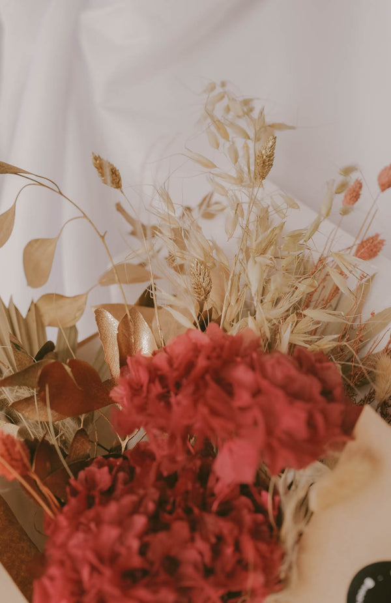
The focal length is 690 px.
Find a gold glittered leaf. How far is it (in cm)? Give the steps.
Pixel: (109, 338)
Opposite edges: (103, 307), (116, 378)
Apparent size = √((116 − 103)² + (378 − 307)²) = 72 px
Actual size ≈ 5.0 cm
Distance from the camera = focal length × actual size ÷ apparent size = 690 × 5.0 ÷ 72 = 47.9 cm
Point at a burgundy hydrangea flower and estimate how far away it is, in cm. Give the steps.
Pixel: (233, 403)
Opposite edges: (112, 392), (356, 415)
Apparent size = √((356 − 112)² + (415 − 392)²) = 245 px
Actual size ≈ 12.7 cm
Distance from the camera = focal length × actual size ÷ apparent size = 690 × 12.7 ÷ 245 = 35.8 cm
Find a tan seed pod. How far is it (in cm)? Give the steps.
Pixel: (264, 160)
Opposite edges: (257, 181), (272, 136)
Apparent size = √((272 − 257)² + (181 − 136)²) = 47 px
Actual size ≈ 2.9 cm
Distance from the camera = focal length × actual size ÷ apparent size = 690 × 2.9 ÷ 47 = 42.6 cm
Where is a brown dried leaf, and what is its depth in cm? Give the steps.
Pixel: (72, 388)
Opposite edges: (38, 379), (110, 398)
Apparent size = √((110 − 38)² + (398 − 379)²) = 74 px
Actual size ≈ 4.8 cm
Distance from the camera = focal length × actual size ÷ apparent size = 690 × 4.8 ÷ 74 = 44.8 cm
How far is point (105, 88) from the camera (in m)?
0.728
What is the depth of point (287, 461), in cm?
34.0
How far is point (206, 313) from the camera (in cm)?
48.8
